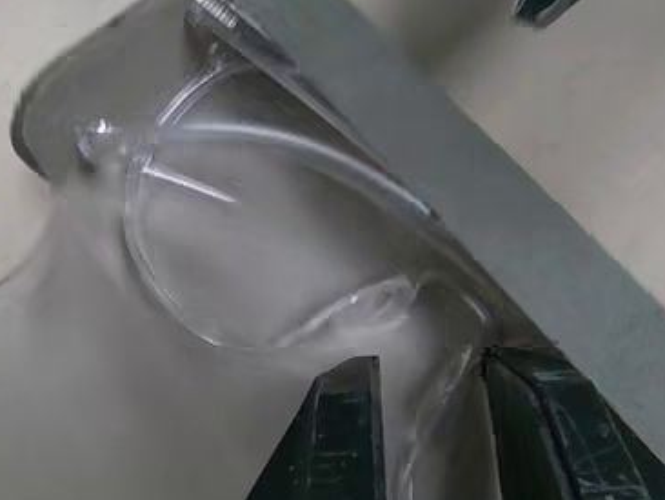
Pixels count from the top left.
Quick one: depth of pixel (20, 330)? 0.131 metres
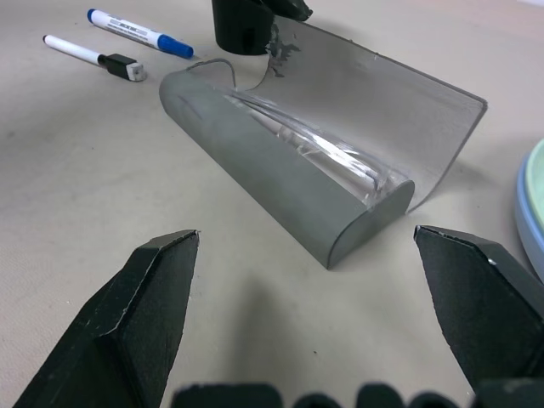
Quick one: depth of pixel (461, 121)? 0.153 metres
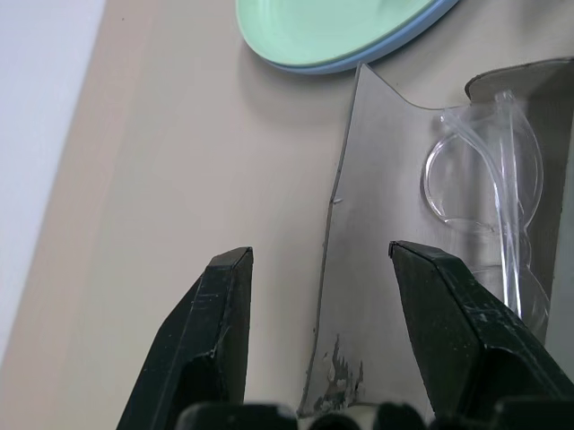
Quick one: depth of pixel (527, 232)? 0.139 metres
